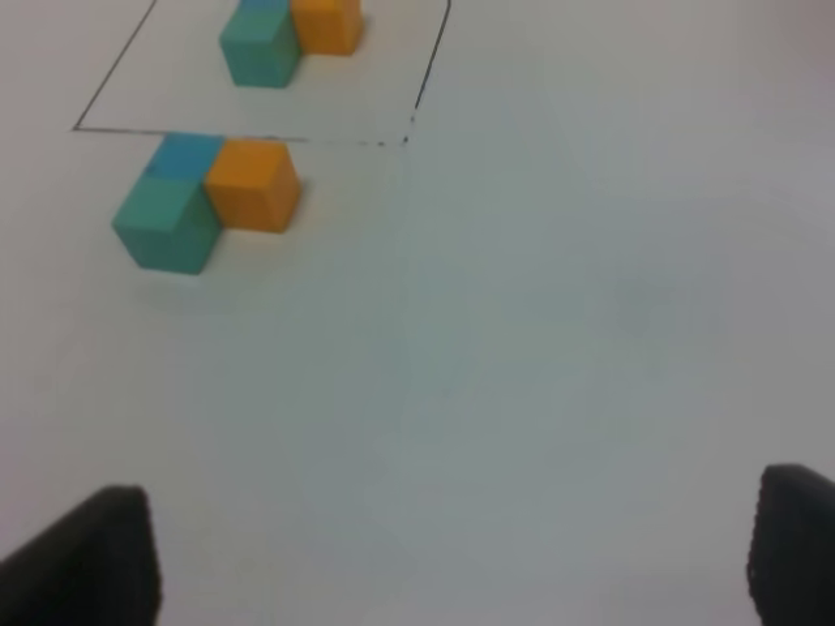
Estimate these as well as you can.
Q: Judging by true size rather than image size, which is smaller: the teal block @ x=166, y=222 or the sky blue block @ x=184, y=157? Return JSON.
A: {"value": "sky blue block"}
Q: Does the orange cube @ x=253, y=188 have a width above 12 centimetres? Return JSON.
A: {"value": false}
